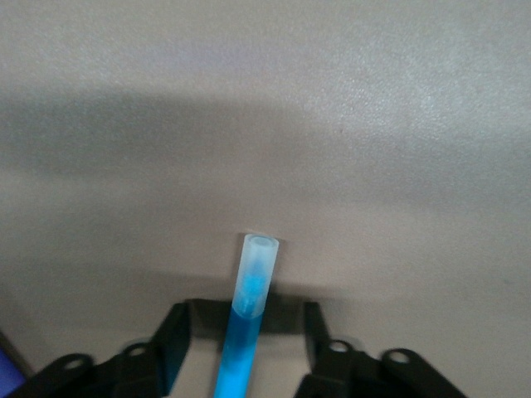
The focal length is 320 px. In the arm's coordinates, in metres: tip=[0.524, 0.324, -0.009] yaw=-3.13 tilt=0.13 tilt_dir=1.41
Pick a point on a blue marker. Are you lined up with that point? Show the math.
Blue marker: pixel (259, 253)
Going straight down, the gripper lands at: (246, 317)
Error right in the picture ≈ 0.008 m
Error up in the picture ≈ 0.041 m
Picture right, in the arm's axes = (cos(yaw), sin(yaw)) = (cos(-3.13), sin(-3.13)) = (-1.000, -0.012)
Picture up, in the arm's axes = (-sin(yaw), cos(yaw)) = (0.012, -1.000)
Move = error right · picture right + error up · picture up = 0.008 · (-1.000, -0.012) + 0.041 · (0.012, -1.000) = (-0.008, -0.041) m
Goal = tip + move = (0.524, 0.324) + (-0.008, -0.041) = (0.516, 0.283) m
Length of the move = √((-0.008)² + (-0.041)²) = 0.042 m
Lined up (within 0.02 m)? 0.042 ≥ 0.02, so no
